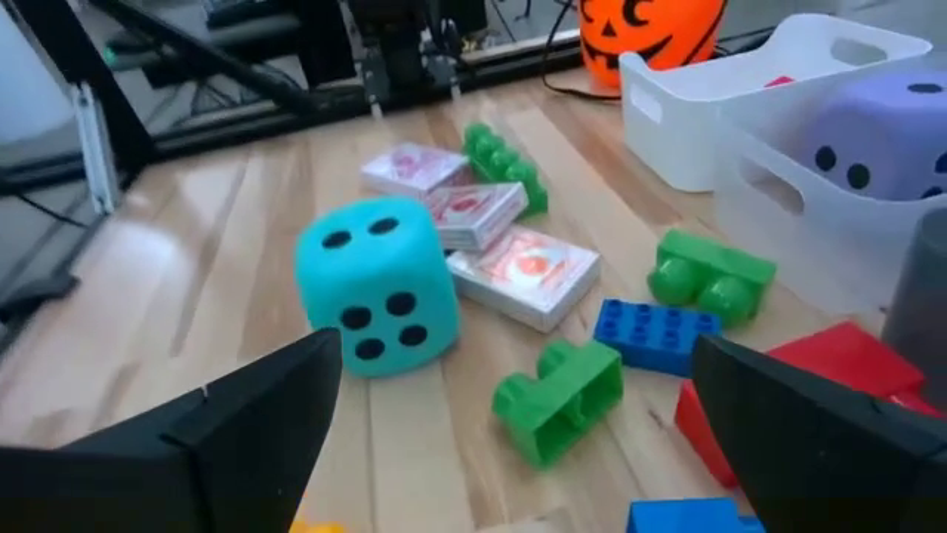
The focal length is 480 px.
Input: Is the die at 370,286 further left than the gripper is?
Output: Yes
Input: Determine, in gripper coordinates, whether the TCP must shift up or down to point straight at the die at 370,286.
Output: Move the gripper down.
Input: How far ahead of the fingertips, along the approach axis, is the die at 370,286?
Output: About 13.7 cm along the axis.
